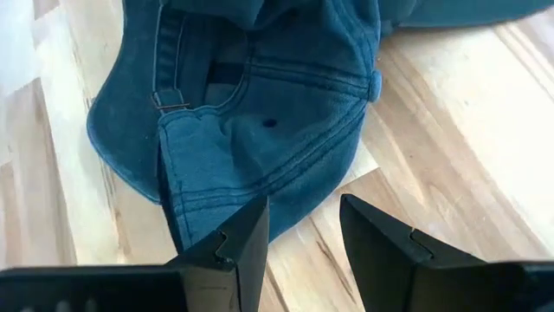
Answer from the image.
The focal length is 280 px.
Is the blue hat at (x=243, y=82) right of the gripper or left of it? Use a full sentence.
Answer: Relative to my fingers, the blue hat at (x=243, y=82) is on my left.
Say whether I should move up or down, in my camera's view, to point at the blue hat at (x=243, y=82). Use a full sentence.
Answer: To aim directly at the blue hat at (x=243, y=82), the end effector must shift, in its own camera frame, up.
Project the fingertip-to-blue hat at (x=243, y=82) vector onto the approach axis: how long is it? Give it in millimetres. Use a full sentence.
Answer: To be level with the blue hat at (x=243, y=82), the gripper must still advance 79 millimetres.
